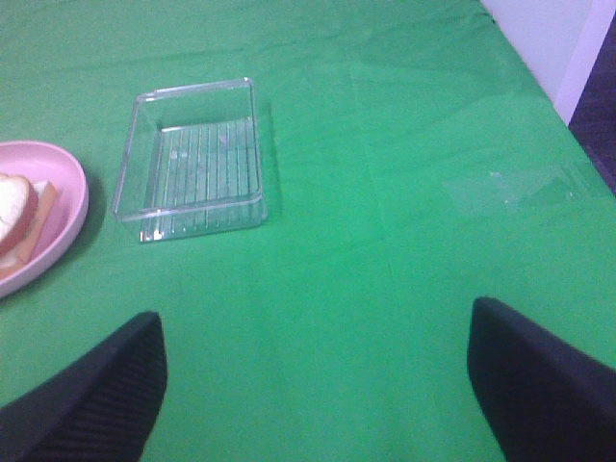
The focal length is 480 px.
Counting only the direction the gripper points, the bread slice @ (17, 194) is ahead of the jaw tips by 33.6 centimeters.
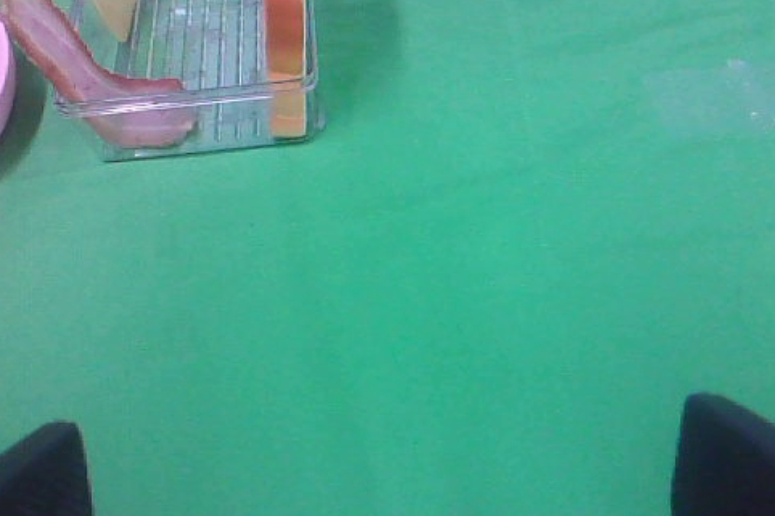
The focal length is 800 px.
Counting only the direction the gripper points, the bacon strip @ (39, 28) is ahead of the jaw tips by 30.4 centimeters.
